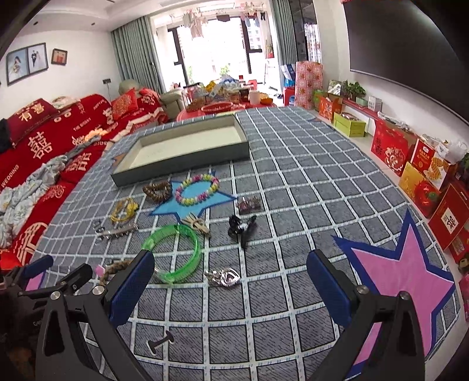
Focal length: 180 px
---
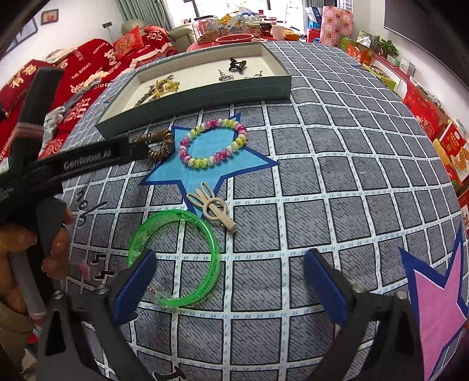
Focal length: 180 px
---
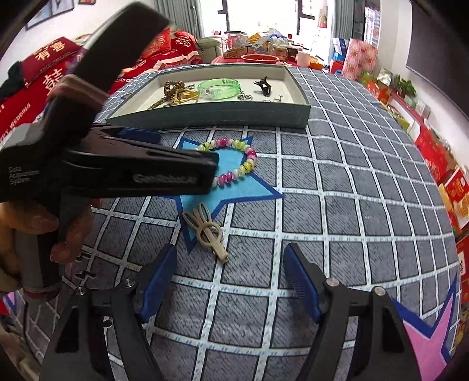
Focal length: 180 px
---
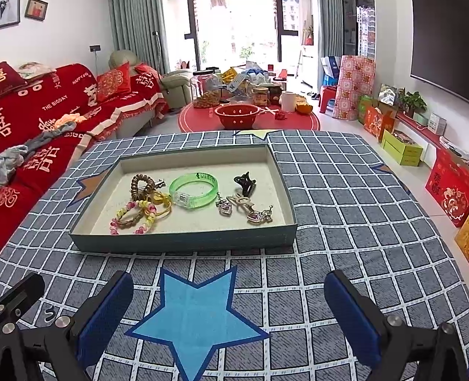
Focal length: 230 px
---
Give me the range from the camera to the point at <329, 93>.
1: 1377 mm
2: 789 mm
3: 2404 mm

3

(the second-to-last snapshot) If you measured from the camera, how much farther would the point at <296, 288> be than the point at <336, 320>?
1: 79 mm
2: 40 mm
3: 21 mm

2

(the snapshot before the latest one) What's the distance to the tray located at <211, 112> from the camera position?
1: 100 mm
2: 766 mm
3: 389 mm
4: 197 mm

4

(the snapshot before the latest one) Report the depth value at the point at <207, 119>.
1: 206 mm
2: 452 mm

1

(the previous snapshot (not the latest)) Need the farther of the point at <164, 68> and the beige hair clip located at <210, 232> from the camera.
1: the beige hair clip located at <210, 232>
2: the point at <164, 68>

2

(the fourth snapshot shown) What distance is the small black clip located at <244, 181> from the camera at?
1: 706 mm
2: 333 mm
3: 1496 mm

2

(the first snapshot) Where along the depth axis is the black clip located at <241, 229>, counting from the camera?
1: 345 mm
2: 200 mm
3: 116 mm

2

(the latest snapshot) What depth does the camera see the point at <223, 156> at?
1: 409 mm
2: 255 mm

1

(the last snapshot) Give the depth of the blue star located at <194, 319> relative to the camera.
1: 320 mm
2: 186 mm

2

